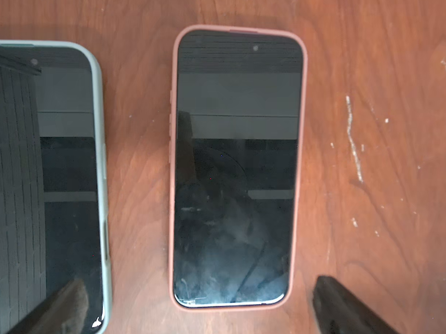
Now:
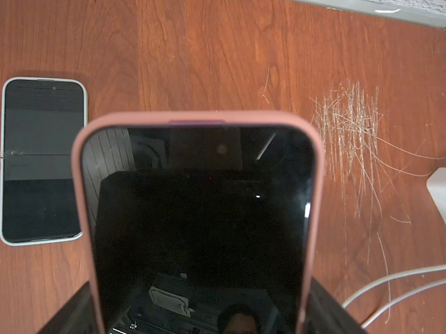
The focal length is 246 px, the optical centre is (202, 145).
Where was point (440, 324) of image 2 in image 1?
out of view
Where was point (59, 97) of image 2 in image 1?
[45, 80]
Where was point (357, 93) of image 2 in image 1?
out of view
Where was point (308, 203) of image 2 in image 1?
moved
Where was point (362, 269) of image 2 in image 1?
out of view
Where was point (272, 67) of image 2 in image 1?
out of view
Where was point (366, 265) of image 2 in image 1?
out of view
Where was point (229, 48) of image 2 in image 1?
out of view
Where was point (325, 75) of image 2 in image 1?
out of view
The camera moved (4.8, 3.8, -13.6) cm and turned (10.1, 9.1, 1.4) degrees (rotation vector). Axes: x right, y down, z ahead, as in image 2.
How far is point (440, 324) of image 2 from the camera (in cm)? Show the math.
Same point in image 1: out of view, so can't triangulate
Estimated depth ≈ 36.7 cm
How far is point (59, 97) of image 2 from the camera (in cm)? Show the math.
Same point in image 1: (45, 80)
Lens distortion: small
With the camera's turn undone = (45, 80) rotated by (-10.1, -9.1, -1.4) degrees = (-12, 124)
Shift in x = -12 - 59 = -71 px
Pixels from centre = -12 - 202 = -214 px
Depth = (focal length × move right - pixels from centre × move ahead) / shift = (246 × 4.8 - (-214) × (-13.6)) / (-71) = (1180.8 - 2910.4) / (-71) = -1729.6 / (-71) = 24.4 cm
